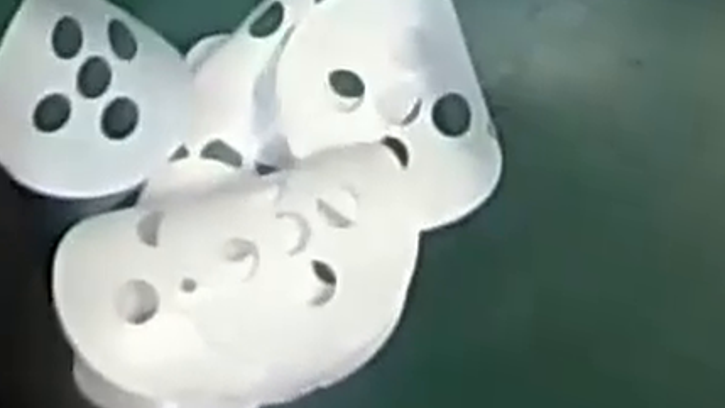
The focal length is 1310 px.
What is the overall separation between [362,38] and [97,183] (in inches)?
2.93

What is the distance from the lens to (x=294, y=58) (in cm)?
32.6

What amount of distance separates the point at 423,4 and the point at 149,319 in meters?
0.10

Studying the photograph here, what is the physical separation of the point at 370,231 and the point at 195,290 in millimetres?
45

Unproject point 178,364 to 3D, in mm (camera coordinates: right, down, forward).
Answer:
(-44, 39, 317)

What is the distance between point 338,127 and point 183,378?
7.2cm

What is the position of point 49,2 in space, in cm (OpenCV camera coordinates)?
(-7.8, -5.0, 32.1)

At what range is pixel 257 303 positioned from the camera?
31.8cm

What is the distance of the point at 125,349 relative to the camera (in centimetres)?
31.3

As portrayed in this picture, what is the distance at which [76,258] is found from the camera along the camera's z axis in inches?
12.03

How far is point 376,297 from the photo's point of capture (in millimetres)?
319

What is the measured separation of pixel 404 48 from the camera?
0.32 metres

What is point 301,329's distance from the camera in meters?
0.32

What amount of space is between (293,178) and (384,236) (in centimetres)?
2.6

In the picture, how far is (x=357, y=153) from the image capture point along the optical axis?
317 mm

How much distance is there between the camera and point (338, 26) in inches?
12.78

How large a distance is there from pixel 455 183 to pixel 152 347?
0.08 meters

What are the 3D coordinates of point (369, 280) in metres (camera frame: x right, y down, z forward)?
(0.001, 0.018, 0.319)
